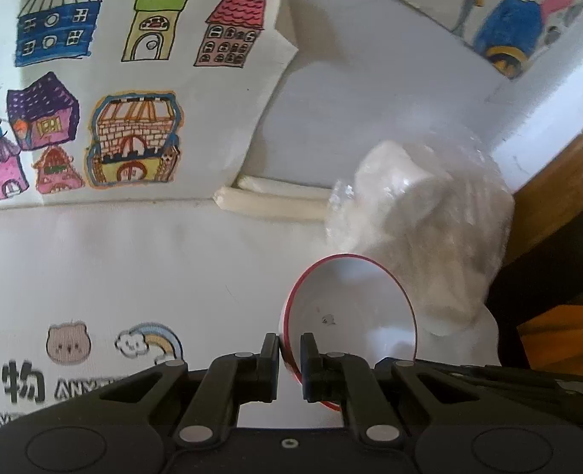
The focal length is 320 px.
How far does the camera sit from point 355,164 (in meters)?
0.337

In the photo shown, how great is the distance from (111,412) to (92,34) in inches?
8.19

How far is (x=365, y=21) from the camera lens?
193mm

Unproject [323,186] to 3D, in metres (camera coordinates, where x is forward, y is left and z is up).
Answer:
(0.355, -0.036, 0.057)

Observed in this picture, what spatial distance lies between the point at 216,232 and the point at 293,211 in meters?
0.083

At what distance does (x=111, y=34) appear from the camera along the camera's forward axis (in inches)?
5.84

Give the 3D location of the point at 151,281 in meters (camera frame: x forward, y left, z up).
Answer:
(0.249, 0.118, -0.036)

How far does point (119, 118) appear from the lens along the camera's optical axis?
8.16 inches

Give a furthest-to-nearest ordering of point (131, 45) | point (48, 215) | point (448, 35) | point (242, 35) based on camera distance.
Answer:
point (48, 215) → point (448, 35) → point (242, 35) → point (131, 45)

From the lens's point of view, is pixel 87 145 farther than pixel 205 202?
No

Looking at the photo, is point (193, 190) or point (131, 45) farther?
point (193, 190)

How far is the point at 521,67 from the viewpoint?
0.248 metres

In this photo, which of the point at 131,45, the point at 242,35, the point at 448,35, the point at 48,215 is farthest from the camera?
the point at 48,215

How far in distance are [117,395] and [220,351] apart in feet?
0.584

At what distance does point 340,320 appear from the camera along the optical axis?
18.8cm

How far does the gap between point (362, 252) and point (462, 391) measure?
0.217 metres

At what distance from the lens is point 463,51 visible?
0.227m

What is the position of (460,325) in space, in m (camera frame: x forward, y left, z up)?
(0.278, -0.169, -0.085)

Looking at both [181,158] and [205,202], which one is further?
[205,202]

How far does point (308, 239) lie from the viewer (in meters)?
0.335

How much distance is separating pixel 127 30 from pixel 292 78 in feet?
0.424

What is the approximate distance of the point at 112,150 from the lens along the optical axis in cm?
22.9

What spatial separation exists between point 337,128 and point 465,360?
1.012 feet
